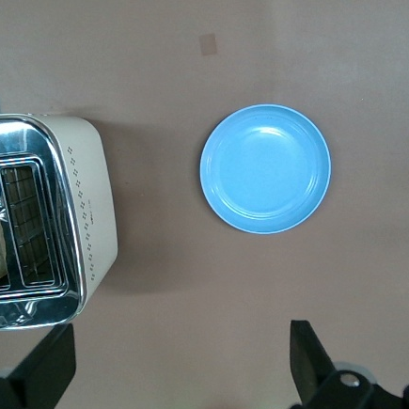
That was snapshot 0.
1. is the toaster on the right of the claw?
Nope
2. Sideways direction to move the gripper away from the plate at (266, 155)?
Left
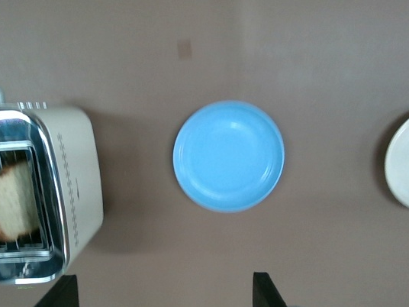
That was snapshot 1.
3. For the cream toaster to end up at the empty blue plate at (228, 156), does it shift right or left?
Right
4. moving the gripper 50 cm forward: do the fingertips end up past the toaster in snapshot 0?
Yep
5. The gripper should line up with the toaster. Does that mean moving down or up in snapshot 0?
Up
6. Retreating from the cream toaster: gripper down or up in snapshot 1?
Down
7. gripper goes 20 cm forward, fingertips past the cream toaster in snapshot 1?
Nope
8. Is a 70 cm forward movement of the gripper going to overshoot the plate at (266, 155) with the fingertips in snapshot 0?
Yep
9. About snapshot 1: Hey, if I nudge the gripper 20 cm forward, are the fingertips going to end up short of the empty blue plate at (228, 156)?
Yep
